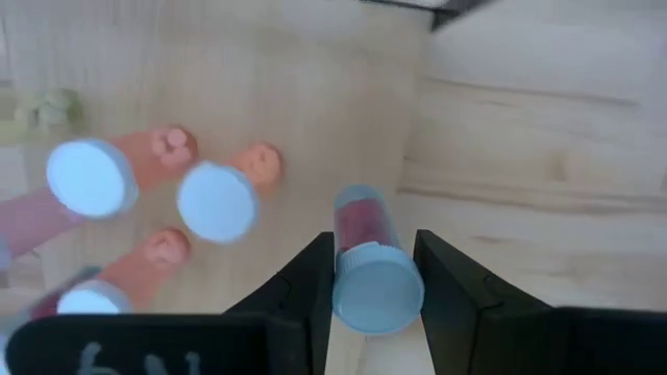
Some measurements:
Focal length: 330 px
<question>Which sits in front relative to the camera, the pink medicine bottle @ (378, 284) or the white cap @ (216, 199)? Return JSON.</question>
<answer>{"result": "pink medicine bottle"}</answer>
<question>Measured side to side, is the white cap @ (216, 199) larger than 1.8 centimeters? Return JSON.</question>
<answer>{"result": true}</answer>
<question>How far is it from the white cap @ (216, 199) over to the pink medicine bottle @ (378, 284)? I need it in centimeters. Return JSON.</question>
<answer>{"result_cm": 6.2}</answer>
